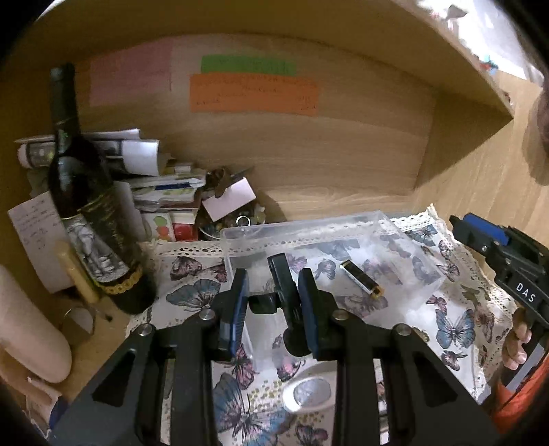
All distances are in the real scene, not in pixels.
The direct distance between the spot at pixel 175,169 and the spot at pixel 154,196 works out to 7 cm.
Along the camera's viewing axis, the spot at pixel 349,230 is 38 cm out.
The direct distance between the spot at pixel 349,230 and the spot at pixel 161,99 works out to 39 cm.
The distance of the spot at pixel 115,335 from the spot at pixel 143,102 is about 33 cm.
The z-distance from the camera to the spot at pixel 241,120 is 30 cm.
From the viewpoint of this photo, the spot at pixel 115,335 is 18 cm away.
